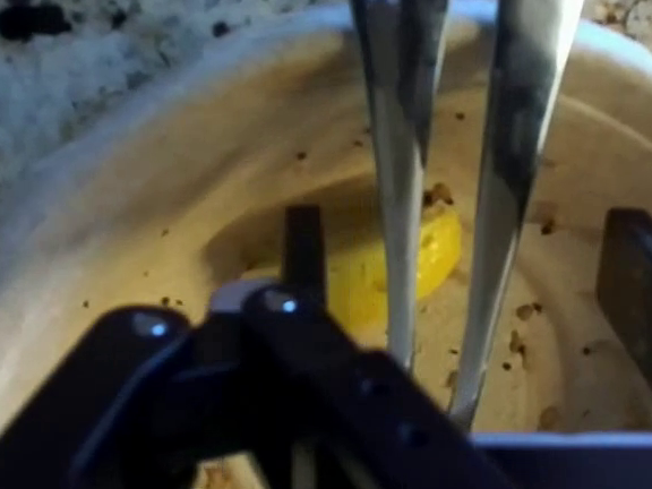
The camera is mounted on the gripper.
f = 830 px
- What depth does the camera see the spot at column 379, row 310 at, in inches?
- about 8.0 in
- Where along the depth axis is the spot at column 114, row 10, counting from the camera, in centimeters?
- about 20.4 cm
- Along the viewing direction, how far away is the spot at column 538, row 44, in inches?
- about 5.5 in
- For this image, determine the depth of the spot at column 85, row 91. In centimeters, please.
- about 20.7 cm
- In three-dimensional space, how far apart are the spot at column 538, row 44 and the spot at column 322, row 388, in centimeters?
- about 7.6 cm
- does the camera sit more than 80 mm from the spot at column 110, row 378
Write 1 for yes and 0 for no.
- 1
